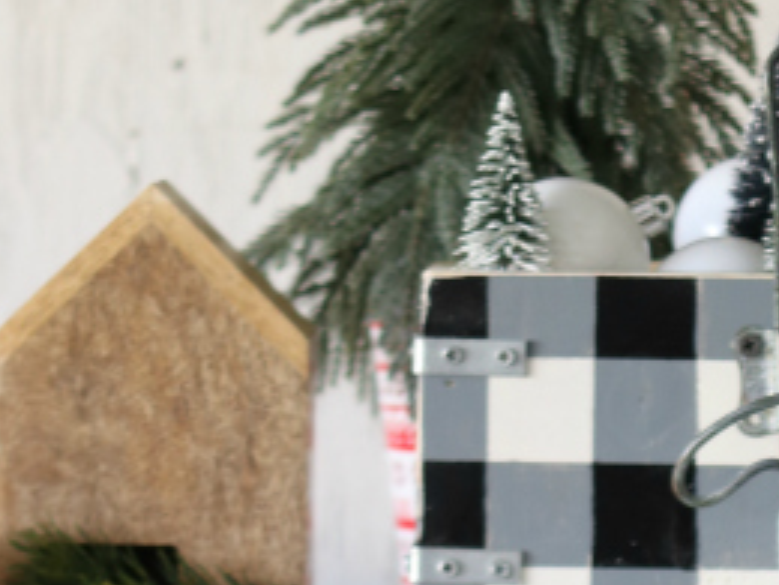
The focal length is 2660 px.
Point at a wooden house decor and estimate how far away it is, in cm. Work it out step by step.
Pixel: (160, 400)
Opposite edges: (94, 241), (247, 580)
Size in pixels = √((247 - 94)² + (580 - 241)²) = 372 px
Real size ≈ 13.3 cm
Distance = focal length · real size / size in pixels = 2660 · 13.3 / 372 = 95.1 cm
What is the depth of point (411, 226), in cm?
99.5
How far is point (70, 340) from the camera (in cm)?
94.5
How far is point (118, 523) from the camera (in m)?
0.95
